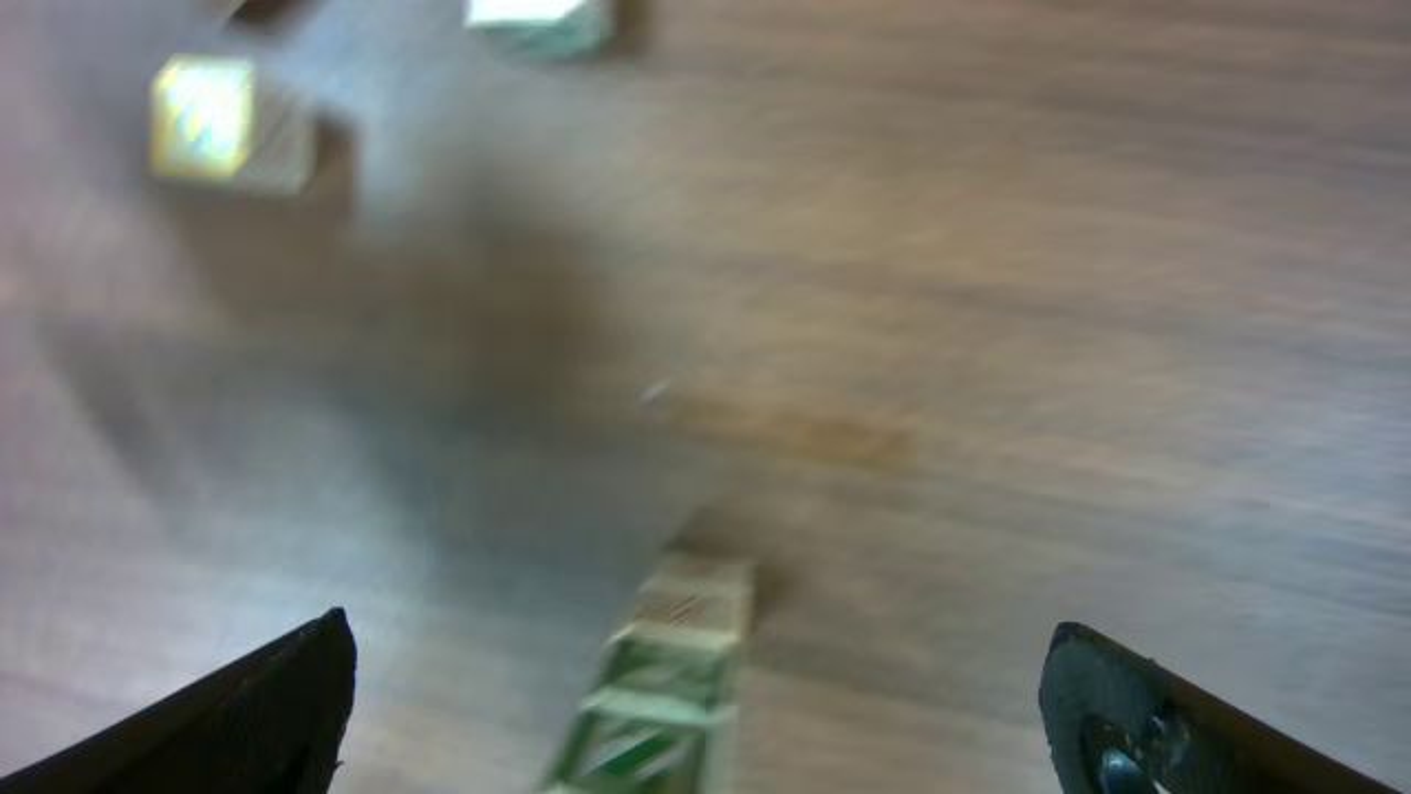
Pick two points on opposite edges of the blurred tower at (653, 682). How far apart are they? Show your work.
Actual span ≈ 3.5 cm
Edge pixels: (602, 657), (735, 722)
Apparent span = √((735 - 602)² + (722 - 657)²) = 148 px
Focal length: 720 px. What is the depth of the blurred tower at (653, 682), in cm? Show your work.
Depth = focal length · actual span / apparent span = 720 · 3.5 / 148 = 17.0 cm
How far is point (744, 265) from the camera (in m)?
0.229
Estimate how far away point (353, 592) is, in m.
0.261
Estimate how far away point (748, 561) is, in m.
0.239
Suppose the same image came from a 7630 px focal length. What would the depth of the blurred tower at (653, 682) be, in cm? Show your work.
Depth = focal length · actual span / apparent span = 7630 · 3.5 / 148 = 180.4 cm
